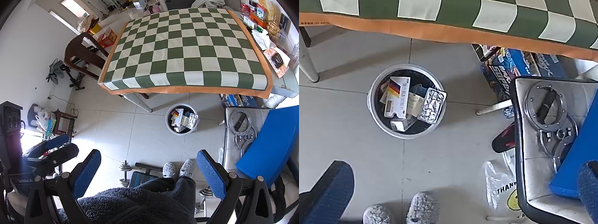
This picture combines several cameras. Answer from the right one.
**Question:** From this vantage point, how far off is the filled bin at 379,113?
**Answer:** 83.7 cm

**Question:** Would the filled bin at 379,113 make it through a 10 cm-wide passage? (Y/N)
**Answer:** N

